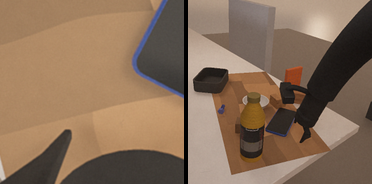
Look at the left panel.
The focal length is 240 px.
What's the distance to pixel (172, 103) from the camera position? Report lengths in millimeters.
The camera is 156 mm from pixel (172, 103).
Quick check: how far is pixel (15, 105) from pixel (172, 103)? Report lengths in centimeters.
They're about 9.7 cm apart.
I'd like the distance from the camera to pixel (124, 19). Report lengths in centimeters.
Roughly 14.4 cm from the viewpoint.
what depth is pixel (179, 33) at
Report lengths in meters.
About 0.137 m.
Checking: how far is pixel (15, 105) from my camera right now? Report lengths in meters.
Maybe 0.157 m.
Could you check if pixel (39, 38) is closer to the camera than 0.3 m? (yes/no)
Yes.
